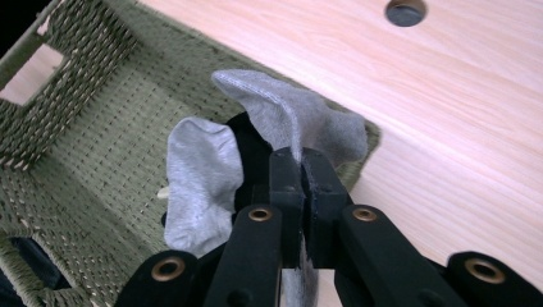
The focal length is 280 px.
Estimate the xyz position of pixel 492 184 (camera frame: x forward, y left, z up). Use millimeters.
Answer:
(275, -221, -32)

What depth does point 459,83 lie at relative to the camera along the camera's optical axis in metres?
0.309

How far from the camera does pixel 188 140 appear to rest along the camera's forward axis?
0.926ft

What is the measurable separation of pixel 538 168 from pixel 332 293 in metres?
0.237

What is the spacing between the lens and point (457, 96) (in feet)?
1.001

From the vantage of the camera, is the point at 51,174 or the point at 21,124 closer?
the point at 21,124

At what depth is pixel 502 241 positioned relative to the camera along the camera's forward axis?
26.1 cm

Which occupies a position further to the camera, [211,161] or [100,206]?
[100,206]

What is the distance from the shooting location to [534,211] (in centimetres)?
26.2

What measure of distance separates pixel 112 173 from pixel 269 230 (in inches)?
14.32

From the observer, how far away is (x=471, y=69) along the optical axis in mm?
310

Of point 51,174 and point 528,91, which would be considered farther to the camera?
point 51,174

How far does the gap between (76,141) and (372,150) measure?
39.5 cm

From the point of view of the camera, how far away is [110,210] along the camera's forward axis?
1.144 ft

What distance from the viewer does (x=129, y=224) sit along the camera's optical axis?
1.111 feet

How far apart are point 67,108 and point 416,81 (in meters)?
0.456

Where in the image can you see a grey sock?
[282,122]

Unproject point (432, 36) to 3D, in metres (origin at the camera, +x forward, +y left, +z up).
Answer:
(0.330, -0.193, 0.140)
